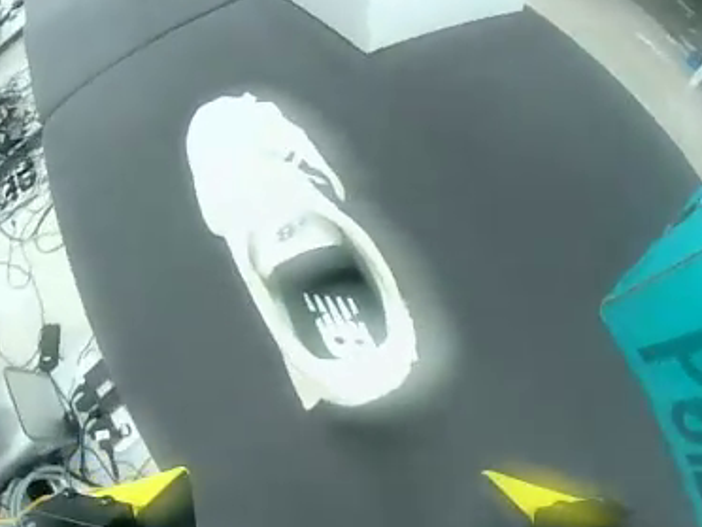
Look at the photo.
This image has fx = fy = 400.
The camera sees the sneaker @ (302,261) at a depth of 9 inches.
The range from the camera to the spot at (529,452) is 11 inches.
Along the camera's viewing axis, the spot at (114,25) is 19 inches out.
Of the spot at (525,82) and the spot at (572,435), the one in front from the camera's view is the spot at (572,435).
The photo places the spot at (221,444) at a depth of 11 inches.
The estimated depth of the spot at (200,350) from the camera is 12 inches.
